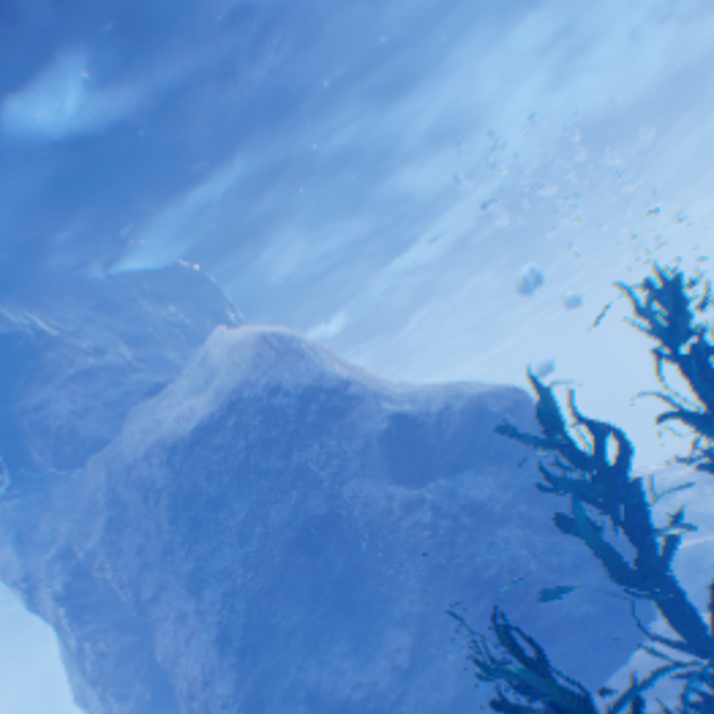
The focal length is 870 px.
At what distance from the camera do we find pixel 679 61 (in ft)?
83.9

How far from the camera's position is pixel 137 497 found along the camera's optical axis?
40.7 feet

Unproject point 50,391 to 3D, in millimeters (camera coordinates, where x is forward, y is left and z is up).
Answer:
(13020, 4682, -556)

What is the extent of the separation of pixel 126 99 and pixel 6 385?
4.51 meters

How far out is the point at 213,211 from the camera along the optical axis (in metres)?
15.8

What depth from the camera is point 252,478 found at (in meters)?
12.0

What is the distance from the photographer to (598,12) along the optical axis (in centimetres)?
1918

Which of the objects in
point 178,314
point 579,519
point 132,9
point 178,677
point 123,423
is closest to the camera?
point 579,519

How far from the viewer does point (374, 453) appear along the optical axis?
11.9m

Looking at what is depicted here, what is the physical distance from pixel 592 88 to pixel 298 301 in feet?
27.4

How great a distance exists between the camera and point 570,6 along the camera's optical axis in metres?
18.1

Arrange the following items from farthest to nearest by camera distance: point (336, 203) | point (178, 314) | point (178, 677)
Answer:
point (336, 203), point (178, 314), point (178, 677)

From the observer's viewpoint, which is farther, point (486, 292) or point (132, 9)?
point (486, 292)

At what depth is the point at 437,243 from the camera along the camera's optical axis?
26.4 metres

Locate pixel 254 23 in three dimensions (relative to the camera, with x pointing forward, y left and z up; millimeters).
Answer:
(12149, 1383, 4057)

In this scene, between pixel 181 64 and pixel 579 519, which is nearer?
pixel 579 519

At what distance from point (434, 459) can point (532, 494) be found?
4.92 ft

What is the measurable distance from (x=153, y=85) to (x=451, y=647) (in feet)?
27.5

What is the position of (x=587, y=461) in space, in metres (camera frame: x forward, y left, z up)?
(6.91, -1.74, -0.86)

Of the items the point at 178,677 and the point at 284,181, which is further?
the point at 284,181

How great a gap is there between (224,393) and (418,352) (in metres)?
28.3

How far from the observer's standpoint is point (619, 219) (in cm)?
4081

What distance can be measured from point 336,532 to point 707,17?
17.5 metres
